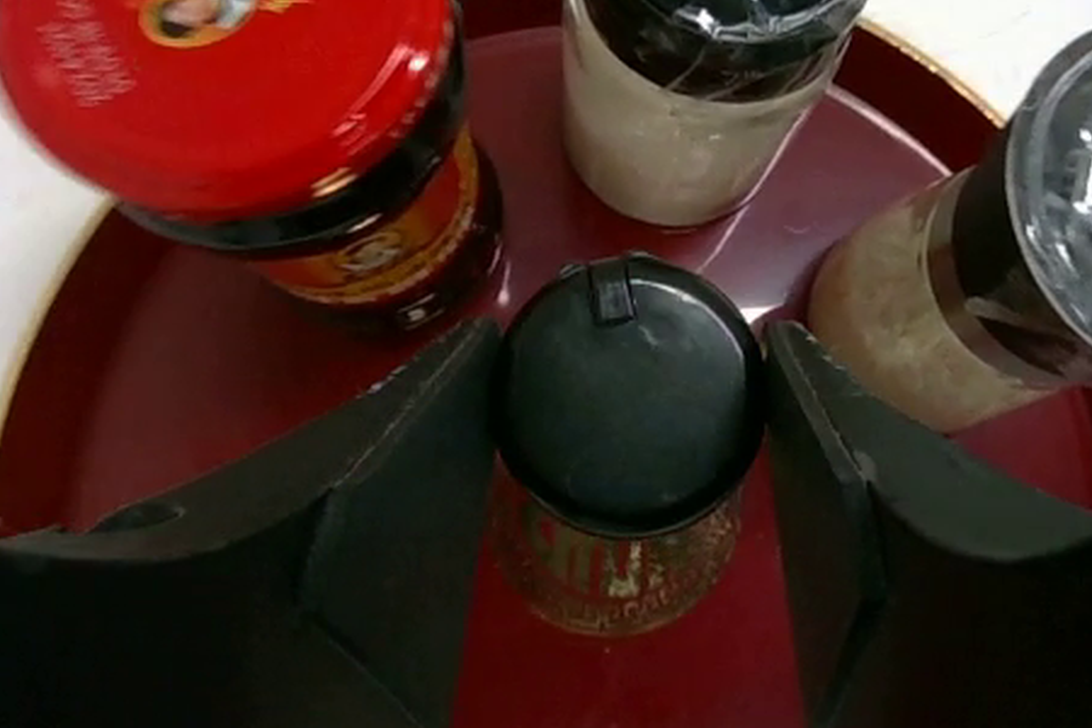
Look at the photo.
the round black cap at (632,365)–the red-capped jar at (226,20) distance	8cm.
object width the round black cap at (632,365)	4cm.
